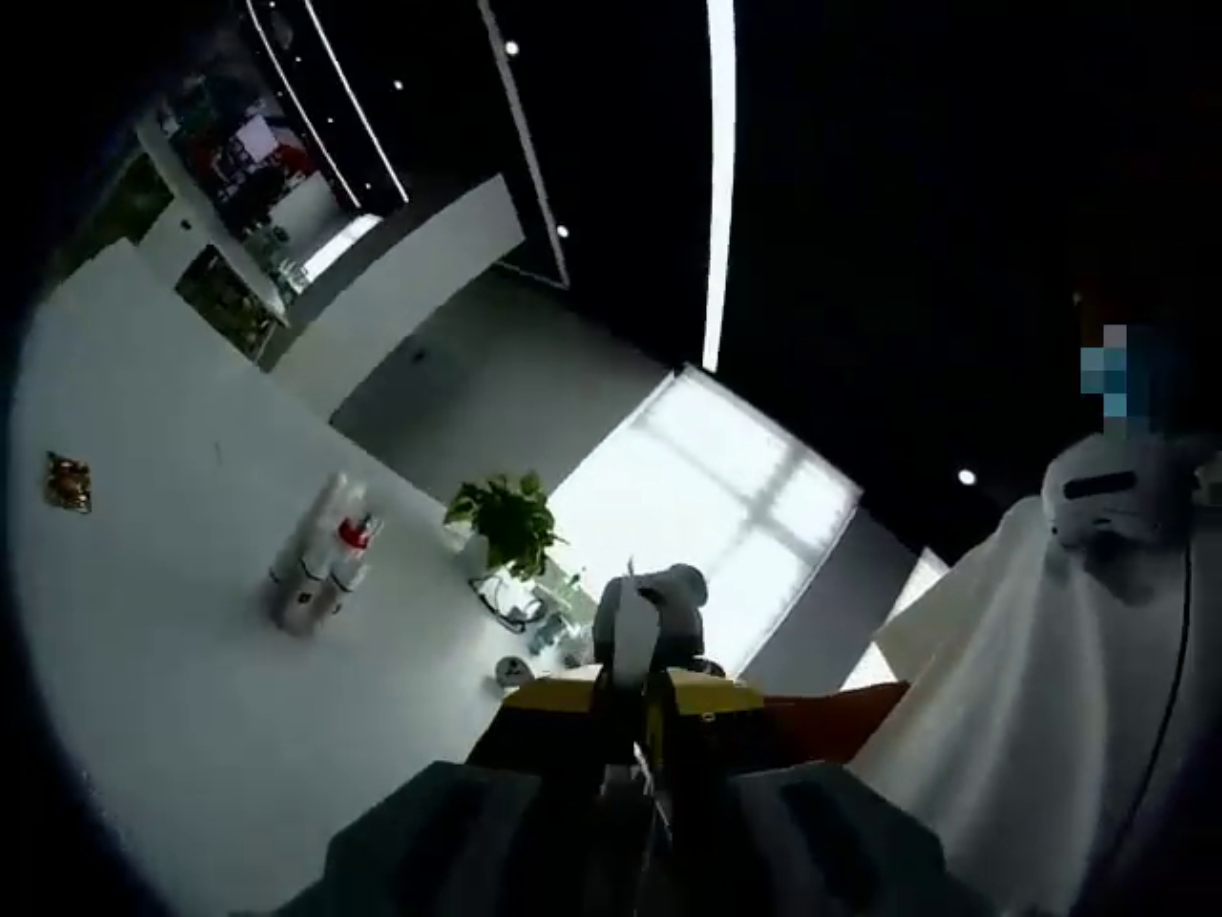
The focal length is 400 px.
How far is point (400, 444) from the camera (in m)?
2.862
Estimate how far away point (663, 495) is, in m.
2.744
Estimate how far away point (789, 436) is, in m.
2.873
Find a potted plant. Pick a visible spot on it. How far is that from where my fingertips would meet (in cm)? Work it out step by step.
Where the fingertips would meet: pixel (621, 637), depth ~ 12.4 cm
Potted plant: pixel (510, 520), depth ~ 118.5 cm
Ahead = object depth - fingertip depth = 118.5 - 12.4 = 106.1 cm
Right of the fingertips ~ -35.7 cm
Down from the fingertips ~ 6.7 cm
Straight-line distance = sqrt(ahead**2 + right**2 + down**2) = sqrt(106.1**2 + (-35.7)**2 + 6.7**2) = 112.1 cm
